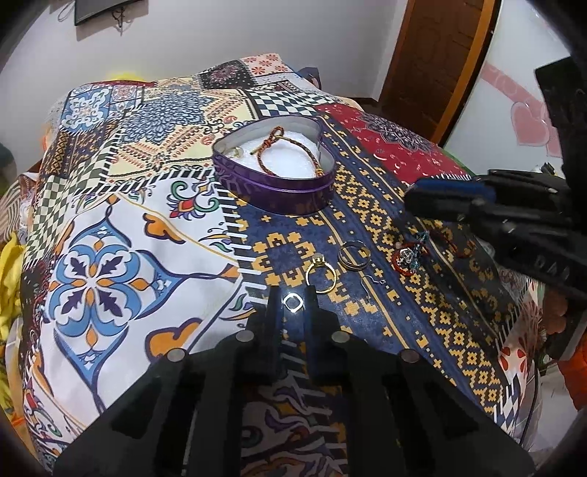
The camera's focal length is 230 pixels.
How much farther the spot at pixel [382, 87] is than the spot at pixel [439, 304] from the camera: one thousand four hundred ninety-seven millimetres.
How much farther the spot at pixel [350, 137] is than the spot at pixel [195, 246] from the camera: ninety-four millimetres.
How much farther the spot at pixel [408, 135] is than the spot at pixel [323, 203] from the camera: eighty-eight millimetres.
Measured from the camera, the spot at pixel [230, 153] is one hundred sixty-nine millimetres away.
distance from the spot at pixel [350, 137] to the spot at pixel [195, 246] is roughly one hundred ninety-eight millimetres
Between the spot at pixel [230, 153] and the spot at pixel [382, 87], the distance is two thousand one hundred twenty-nine millimetres.
